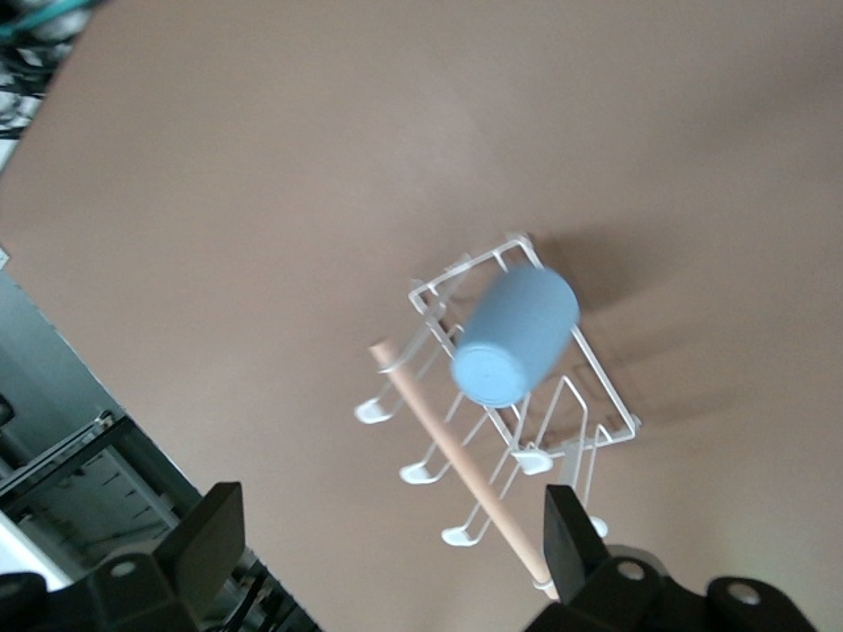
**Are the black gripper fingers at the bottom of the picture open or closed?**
Open, spread apart

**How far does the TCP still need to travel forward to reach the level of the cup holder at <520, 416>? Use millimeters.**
The approach-axis offset between the TCP and the cup holder at <520, 416> is 368 millimetres.

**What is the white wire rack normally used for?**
It is normally used for holding or drying cups and other dishes.

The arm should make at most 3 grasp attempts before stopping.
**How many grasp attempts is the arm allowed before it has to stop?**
The arm is allowed at most 3 grasp attempts.

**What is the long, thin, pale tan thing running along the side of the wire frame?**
It looks like a wooden rod that forms part of the rack.

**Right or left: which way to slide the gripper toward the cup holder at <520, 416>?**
To reach the cup holder at <520, 416>, the hand has to go right.

